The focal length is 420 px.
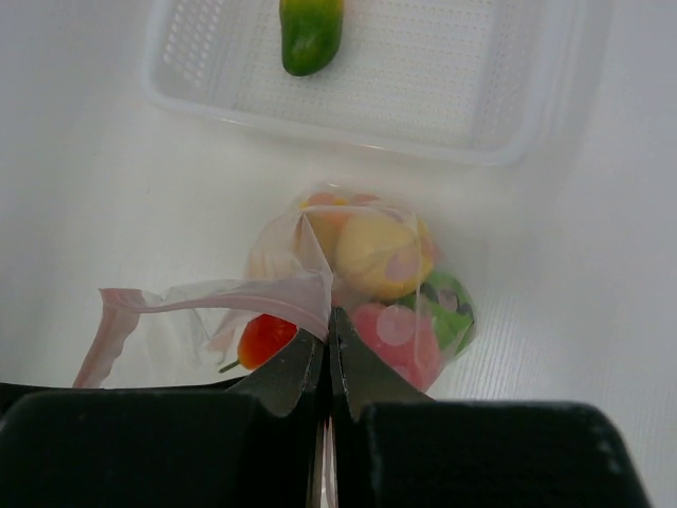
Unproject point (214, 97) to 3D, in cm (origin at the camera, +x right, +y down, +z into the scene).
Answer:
(-13.7, -17.6, 45.4)

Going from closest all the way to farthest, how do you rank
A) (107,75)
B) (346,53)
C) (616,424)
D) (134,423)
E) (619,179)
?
(134,423), (616,424), (619,179), (346,53), (107,75)

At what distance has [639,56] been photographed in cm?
41.4

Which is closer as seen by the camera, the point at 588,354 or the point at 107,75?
the point at 588,354

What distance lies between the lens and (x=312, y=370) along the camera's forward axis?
0.291 feet

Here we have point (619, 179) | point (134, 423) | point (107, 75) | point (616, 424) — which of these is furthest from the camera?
point (107, 75)

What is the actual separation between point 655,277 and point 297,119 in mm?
389

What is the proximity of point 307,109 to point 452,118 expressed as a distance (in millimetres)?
155

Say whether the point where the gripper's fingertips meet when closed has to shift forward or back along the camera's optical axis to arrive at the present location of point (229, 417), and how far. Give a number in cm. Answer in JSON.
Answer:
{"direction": "back", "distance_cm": 11.6}

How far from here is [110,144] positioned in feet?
1.59

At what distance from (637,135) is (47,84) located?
671 millimetres

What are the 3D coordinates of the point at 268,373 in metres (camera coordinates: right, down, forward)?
(-0.015, 0.024, 0.087)

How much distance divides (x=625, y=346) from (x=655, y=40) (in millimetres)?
308

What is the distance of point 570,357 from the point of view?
0.39 meters

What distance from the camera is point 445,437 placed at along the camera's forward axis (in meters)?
0.03

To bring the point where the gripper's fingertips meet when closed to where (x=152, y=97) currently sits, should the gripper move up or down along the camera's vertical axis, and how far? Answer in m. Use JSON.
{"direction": "up", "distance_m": 0.164}

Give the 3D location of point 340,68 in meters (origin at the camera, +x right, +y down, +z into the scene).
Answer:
(0.002, -0.208, 0.453)

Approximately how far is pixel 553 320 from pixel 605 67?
0.863ft

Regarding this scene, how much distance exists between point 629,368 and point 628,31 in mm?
337

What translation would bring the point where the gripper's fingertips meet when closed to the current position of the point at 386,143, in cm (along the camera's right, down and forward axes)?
(4.3, -11.2, 18.5)

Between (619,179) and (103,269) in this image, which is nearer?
(619,179)

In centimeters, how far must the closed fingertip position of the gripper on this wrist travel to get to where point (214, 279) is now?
32.4

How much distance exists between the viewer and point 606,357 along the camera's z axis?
1.262 feet

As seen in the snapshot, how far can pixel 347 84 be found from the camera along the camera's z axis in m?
0.45

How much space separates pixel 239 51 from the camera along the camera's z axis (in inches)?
18.30

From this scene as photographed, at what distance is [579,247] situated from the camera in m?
0.40

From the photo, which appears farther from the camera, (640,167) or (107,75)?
(107,75)
